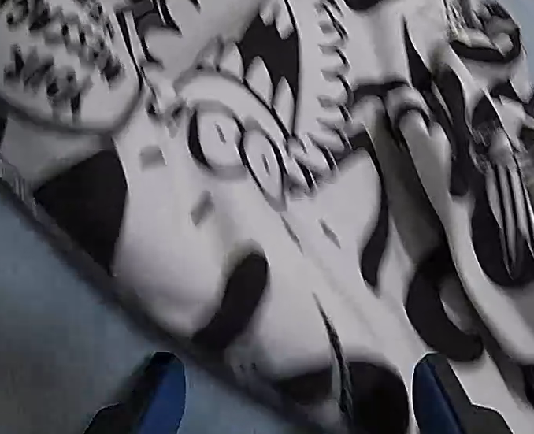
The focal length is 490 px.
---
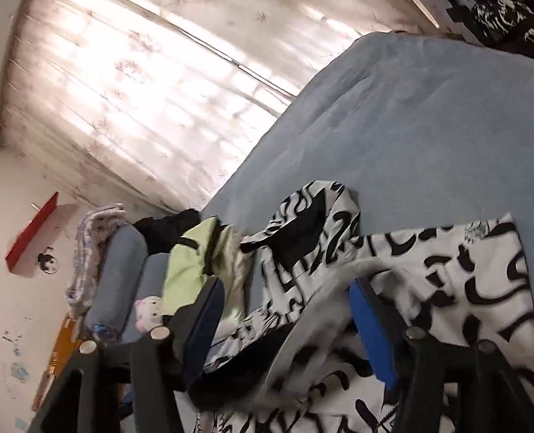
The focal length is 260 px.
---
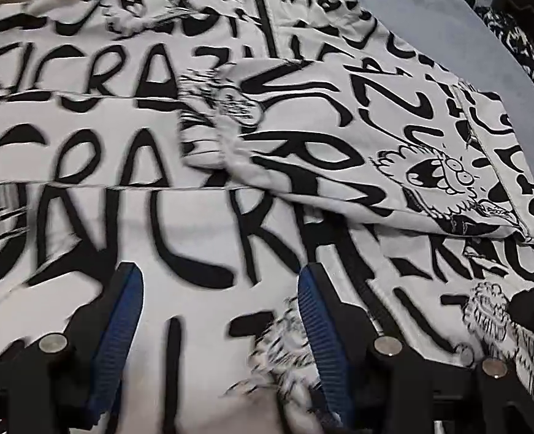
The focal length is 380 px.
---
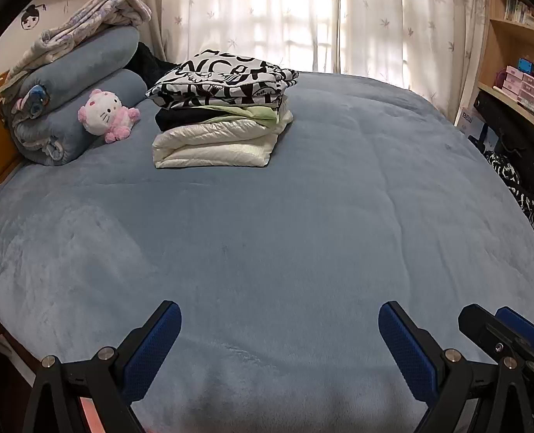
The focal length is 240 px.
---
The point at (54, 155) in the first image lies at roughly 85 millimeters from the camera.
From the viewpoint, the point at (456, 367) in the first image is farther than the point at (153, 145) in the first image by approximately 50 millimeters.
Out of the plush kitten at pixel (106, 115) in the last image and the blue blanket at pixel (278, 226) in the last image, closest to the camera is the blue blanket.
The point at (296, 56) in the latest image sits 1174 millimeters from the camera.
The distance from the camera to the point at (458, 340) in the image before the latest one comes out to 214 millimeters.
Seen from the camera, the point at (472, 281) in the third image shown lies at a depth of 271 millimeters.
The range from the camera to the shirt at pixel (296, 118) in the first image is 143 millimeters.
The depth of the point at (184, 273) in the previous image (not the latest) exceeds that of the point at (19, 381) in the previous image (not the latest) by 172 millimeters.
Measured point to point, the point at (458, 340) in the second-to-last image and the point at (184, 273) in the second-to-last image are 183 millimeters apart.
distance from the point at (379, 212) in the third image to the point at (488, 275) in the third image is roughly 114 millimeters
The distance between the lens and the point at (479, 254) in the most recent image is 305 millimeters.
